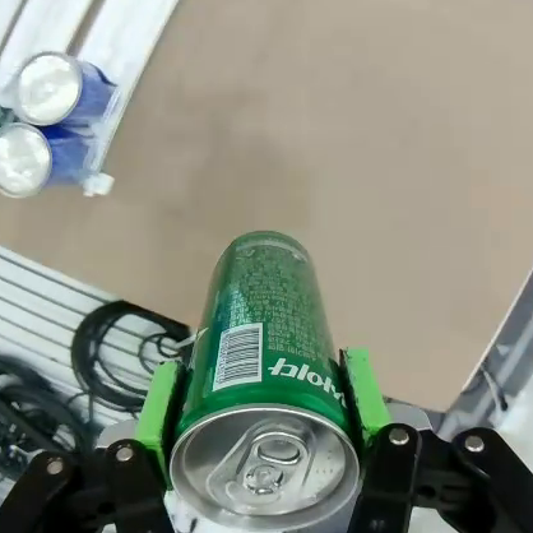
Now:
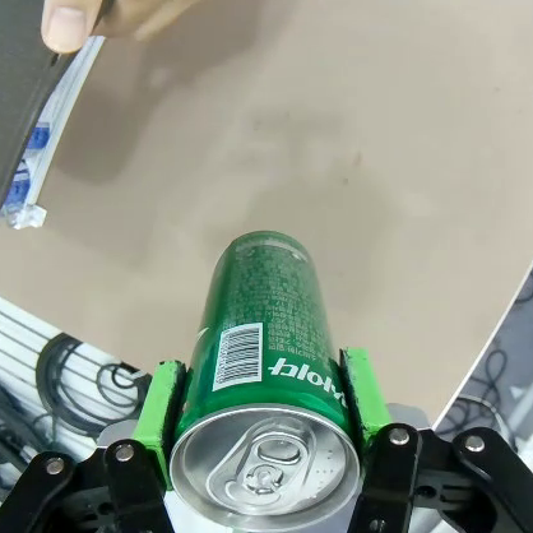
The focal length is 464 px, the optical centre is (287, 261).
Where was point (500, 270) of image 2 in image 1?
[530, 225]
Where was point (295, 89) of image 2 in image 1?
[360, 61]
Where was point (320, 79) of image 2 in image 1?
[383, 52]
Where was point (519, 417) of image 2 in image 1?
[506, 372]
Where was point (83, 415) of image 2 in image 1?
[123, 390]
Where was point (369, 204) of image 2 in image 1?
[425, 166]
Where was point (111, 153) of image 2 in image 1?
[183, 118]
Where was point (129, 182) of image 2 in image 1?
[202, 147]
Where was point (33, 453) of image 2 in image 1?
[69, 435]
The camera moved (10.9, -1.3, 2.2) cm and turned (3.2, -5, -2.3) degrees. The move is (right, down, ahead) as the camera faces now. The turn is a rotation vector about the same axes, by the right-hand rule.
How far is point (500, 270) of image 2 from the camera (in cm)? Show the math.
Same point in image 1: (530, 225)
Lens distortion: too large to triangulate
Depth ~ 45.2 cm
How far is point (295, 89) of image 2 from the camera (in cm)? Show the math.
Same point in image 1: (360, 61)
Lens distortion: too large to triangulate
Depth ~ 40.3 cm
